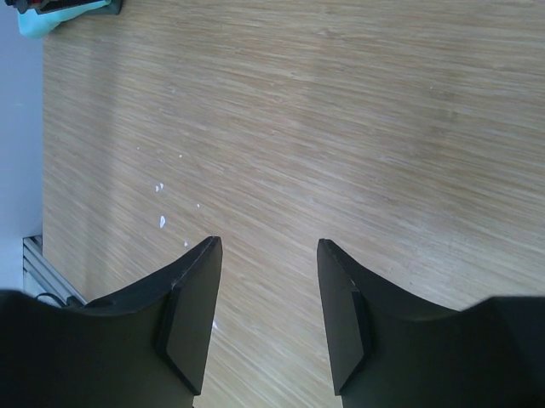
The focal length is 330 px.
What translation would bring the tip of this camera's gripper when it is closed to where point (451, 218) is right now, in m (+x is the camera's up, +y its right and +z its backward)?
(0.008, 0.123, -0.075)

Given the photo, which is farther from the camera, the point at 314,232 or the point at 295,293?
the point at 295,293

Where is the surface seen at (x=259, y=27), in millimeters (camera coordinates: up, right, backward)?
(154, -13, -290)

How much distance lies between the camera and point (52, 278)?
63.3 centimetres

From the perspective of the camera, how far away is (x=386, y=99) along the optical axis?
0.238 m

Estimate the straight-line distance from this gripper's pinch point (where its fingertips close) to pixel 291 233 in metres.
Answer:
0.153

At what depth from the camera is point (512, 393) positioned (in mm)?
34

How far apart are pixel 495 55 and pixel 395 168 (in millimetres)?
89

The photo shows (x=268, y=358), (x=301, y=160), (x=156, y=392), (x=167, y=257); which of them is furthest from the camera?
(x=167, y=257)

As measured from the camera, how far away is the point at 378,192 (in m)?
0.250

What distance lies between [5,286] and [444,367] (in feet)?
2.953

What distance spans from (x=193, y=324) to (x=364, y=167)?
0.191 metres

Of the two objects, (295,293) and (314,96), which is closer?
(314,96)

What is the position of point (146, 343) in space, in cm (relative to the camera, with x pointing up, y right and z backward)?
(-2.7, -2.5, -6.4)

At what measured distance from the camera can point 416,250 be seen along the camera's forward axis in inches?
9.46

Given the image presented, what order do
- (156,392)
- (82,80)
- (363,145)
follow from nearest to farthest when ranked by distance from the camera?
(156,392) → (363,145) → (82,80)

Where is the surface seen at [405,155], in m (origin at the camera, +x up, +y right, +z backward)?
(0.034, 0.093, -0.236)

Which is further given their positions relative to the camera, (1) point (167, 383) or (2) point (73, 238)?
(2) point (73, 238)

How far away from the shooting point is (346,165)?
26.2 centimetres

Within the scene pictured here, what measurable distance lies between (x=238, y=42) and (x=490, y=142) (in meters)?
0.225

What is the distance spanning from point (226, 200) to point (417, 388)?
299 millimetres

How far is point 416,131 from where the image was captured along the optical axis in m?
0.229

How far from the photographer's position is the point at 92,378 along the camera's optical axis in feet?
0.169

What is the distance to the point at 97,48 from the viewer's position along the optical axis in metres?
0.439

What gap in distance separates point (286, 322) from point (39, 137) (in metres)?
0.608

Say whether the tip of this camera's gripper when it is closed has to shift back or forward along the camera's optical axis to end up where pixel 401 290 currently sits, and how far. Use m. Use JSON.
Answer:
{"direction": "back", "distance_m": 0.063}

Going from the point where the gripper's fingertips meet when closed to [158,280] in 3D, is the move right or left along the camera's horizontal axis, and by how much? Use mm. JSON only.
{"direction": "left", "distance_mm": 29}
